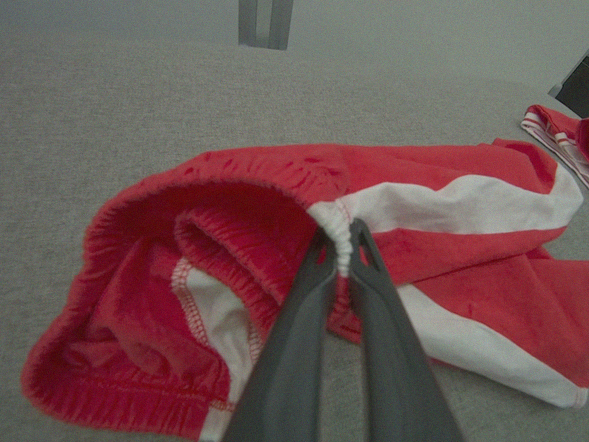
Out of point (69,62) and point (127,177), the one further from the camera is point (69,62).
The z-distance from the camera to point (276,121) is 23 centimetres.
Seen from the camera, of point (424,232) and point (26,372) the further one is point (424,232).
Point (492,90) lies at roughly 38 centimetres from the camera.
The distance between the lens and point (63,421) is 11 centimetres.
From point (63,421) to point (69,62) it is 25 centimetres.
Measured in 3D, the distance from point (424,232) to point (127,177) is 16 centimetres.
